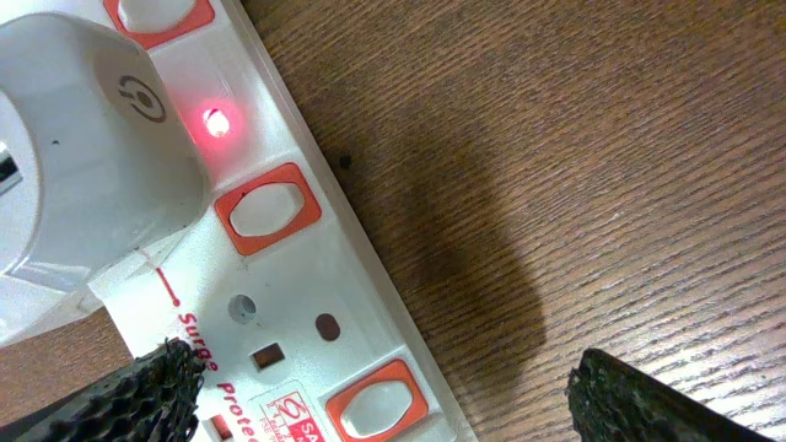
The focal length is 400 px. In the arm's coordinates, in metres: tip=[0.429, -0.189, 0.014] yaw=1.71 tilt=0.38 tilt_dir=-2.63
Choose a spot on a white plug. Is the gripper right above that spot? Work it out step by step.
White plug: pixel (85, 184)
Where the gripper would land: (389, 363)
Error right in the image ≈ -0.047 m
Error up in the image ≈ 0.043 m
Image right, in the arm's axes = (cos(yaw), sin(yaw)) = (cos(1.71), sin(1.71)) = (-0.139, 0.990)
Image up, in the arm's axes = (-sin(yaw), cos(yaw)) = (-0.990, -0.139)
Move = error right · image right + error up · image up = -0.047 · (-0.139, 0.990) + 0.043 · (-0.990, -0.139) = (-0.036, -0.053) m
Goal = tip + move = (0.429, -0.189) + (-0.036, -0.053) = (0.393, -0.242) m
Length of the move = √((-0.036)² + (-0.053)²) = 0.064 m
Lined up (within 0.02 m)? 0.064 ≥ 0.02, so no
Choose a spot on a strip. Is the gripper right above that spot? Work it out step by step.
Strip: pixel (283, 332)
Where the gripper would land: (389, 363)
Error right in the image ≈ -0.025 m
Error up in the image ≈ 0.008 m
Image right, in the arm's axes = (cos(yaw), sin(yaw)) = (cos(1.71), sin(1.71)) = (-0.139, 0.990)
Image up, in the arm's axes = (-sin(yaw), cos(yaw)) = (-0.990, -0.139)
Move = error right · image right + error up · image up = -0.025 · (-0.139, 0.990) + 0.008 · (-0.990, -0.139) = (-0.004, -0.026) m
Goal = tip + move = (0.429, -0.189) + (-0.004, -0.026) = (0.425, -0.215) m
Length of the move = √((-0.004)² + (-0.026)²) = 0.026 m
Lined up (within 0.02 m)? 0.026 ≥ 0.02, so no
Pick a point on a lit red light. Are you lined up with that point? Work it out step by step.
Lit red light: pixel (217, 120)
Where the gripper would land: (389, 363)
Error right in the image ≈ -0.041 m
Error up in the image ≈ 0.058 m
Image right, in the arm's axes = (cos(yaw), sin(yaw)) = (cos(1.71), sin(1.71)) = (-0.139, 0.990)
Image up, in the arm's axes = (-sin(yaw), cos(yaw)) = (-0.990, -0.139)
Move = error right · image right + error up · image up = -0.041 · (-0.139, 0.990) + 0.058 · (-0.990, -0.139) = (-0.052, -0.049) m
Goal = tip + move = (0.429, -0.189) + (-0.052, -0.049) = (0.377, -0.238) m
Length of the move = √((-0.052)² + (-0.049)²) = 0.071 m
Lined up (within 0.02 m)? 0.071 ≥ 0.02, so no
